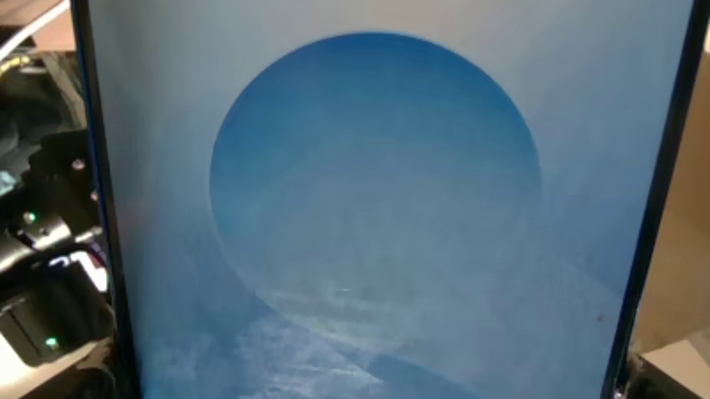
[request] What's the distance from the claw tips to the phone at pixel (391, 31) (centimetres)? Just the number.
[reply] 5.7
